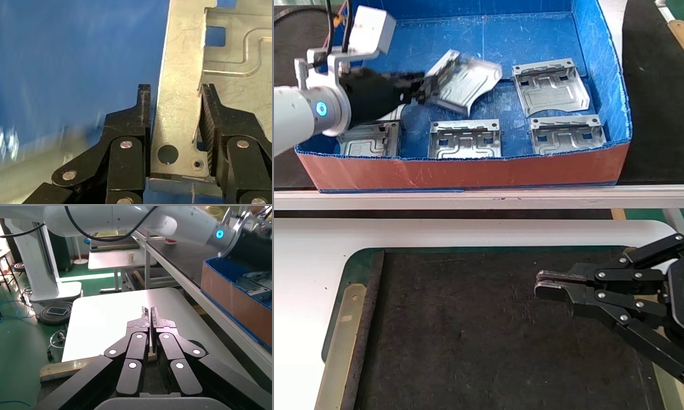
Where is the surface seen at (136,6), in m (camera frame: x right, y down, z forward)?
(0.001, -0.068, 0.263)

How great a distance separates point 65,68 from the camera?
23.0 cm

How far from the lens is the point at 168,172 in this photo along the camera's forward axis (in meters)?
0.146

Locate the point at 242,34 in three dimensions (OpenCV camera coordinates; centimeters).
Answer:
(6.1, -3.9, 20.8)

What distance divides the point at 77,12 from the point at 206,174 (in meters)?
0.165

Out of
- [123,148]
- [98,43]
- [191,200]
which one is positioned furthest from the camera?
[98,43]

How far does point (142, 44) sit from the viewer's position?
240mm

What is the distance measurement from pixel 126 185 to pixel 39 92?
13.4 centimetres

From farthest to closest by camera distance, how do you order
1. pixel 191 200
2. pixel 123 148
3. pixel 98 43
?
1. pixel 98 43
2. pixel 191 200
3. pixel 123 148

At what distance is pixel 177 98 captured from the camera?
16.3 centimetres

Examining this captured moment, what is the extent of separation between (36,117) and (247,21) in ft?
0.434

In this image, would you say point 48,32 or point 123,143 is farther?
point 48,32

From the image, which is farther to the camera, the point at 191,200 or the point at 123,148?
the point at 191,200

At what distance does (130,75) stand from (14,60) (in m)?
0.075

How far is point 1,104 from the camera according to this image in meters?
0.215

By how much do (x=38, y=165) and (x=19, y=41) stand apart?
0.336 feet

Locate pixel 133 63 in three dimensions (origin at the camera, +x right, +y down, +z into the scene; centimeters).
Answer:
(-0.2, -2.4, 23.0)

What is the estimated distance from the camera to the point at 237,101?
189 mm

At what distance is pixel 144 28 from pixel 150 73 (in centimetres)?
4.1

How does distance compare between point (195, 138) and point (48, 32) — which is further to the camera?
point (48, 32)

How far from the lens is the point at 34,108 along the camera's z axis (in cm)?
21.3

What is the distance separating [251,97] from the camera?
7.43 inches

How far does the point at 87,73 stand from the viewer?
0.226m
